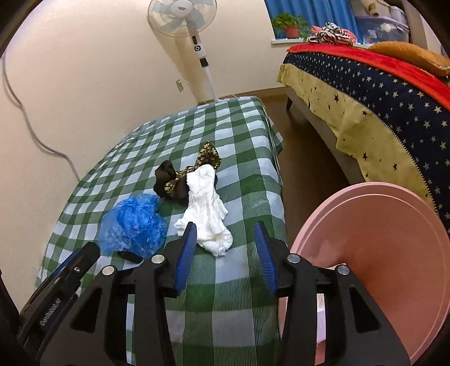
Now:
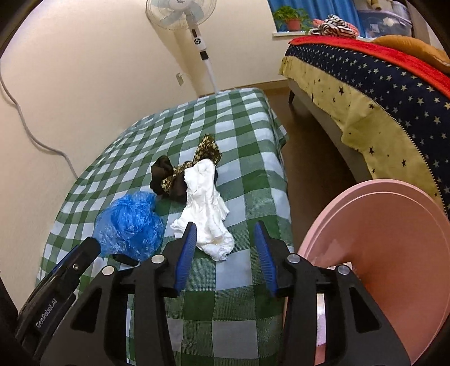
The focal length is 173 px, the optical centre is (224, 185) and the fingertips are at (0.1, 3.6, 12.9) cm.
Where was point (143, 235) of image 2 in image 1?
[147, 234]
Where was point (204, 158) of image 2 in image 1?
[205, 163]
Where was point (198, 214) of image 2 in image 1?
[199, 214]
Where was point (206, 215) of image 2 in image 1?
[206, 215]
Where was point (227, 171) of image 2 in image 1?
[226, 175]
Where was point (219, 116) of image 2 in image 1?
[218, 123]
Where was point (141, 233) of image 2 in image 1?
[146, 232]
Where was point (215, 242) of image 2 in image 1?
[215, 239]
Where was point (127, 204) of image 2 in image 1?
[132, 205]
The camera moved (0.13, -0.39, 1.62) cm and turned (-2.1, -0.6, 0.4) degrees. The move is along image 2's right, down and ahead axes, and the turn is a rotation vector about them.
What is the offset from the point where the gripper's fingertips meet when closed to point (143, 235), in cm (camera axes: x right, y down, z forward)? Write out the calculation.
In image 1: (147, 234)
Lens distortion: too large to triangulate
Estimated depth ≈ 16.2 cm
Right of the camera ≈ -8.5 cm
Down from the camera ≈ 5.3 cm
Offset = (right, down, depth) − fingertips = (-8.5, 5.3, 16.2) − (0.1, 3.6, 12.9) = (-8.6, 1.7, 3.3) cm
Between the fingers? no
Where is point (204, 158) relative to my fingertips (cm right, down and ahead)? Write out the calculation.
In image 1: (205, 163)
Lens distortion: small
Corrected for the turn = (205, 163) rotated by (2.1, 0.6, -0.4) degrees = (207, 157)
Shift in x = 207 − 204 = 3 px, too small to triangulate
Estimated depth ≈ 18.6 cm
Right of the camera = (x − centre x) × depth ÷ focal length = (204 − 224) × 18.6 ÷ 173 = -2.2 cm
Down from the camera = (y − centre y) × depth ÷ focal length = (158 − 185) × 18.6 ÷ 173 = -2.9 cm
Offset = (right, down, depth) − fingertips = (-2.2, -2.9, 18.6) − (0.1, 3.6, 12.9) = (-2.3, -6.5, 5.7) cm
Between the fingers? no
